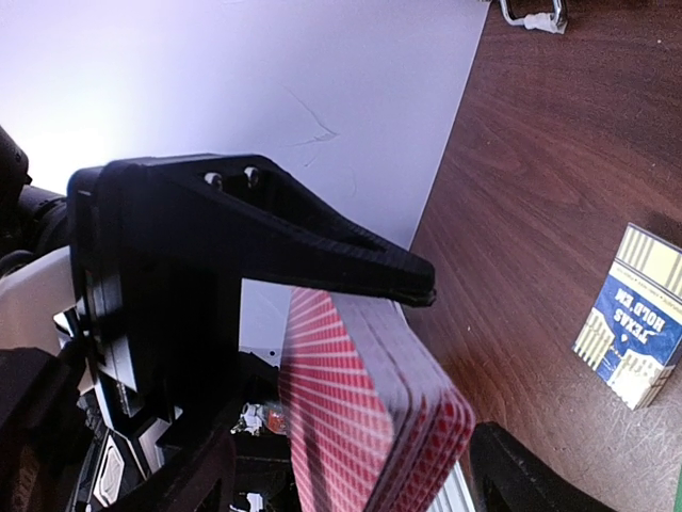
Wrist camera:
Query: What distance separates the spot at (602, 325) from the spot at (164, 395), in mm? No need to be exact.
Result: 234 millimeters
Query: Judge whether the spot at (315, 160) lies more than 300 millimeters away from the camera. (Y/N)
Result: Y
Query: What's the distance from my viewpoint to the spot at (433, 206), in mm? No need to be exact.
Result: 486 millimeters
